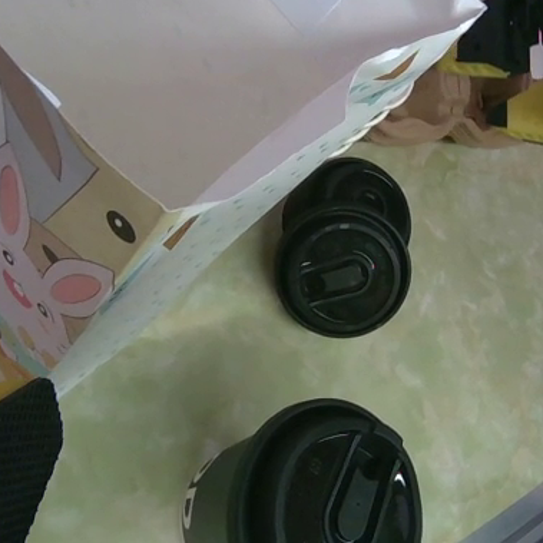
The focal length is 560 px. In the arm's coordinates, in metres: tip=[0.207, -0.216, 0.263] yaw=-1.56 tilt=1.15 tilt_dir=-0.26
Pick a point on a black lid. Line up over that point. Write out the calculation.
Black lid: pixel (333, 479)
Spot straight below the gripper: (65, 486)
Offset right in the image ~ 0.080 m
Offset up in the image ~ -0.001 m
Image right, in the arm's axes = (cos(yaw), sin(yaw)) = (cos(-1.56), sin(-1.56)) = (0.011, -1.000)
Image up, in the arm's axes = (-sin(yaw), cos(yaw)) = (1.000, 0.011)
Move = offset right * image right + offset up * image up = 0.080 * (0.011, -1.000) + (-0.001) * (1.000, 0.011) = (0.000, -0.080) m
New position = tip + move = (0.207, -0.216) + (0.000, -0.080) = (0.207, -0.296) m
Length of the move = sqrt(0.000**2 + (-0.080)**2) = 0.080 m
Already lined up (within 0.02 m)? 0.080 >= 0.02, so no
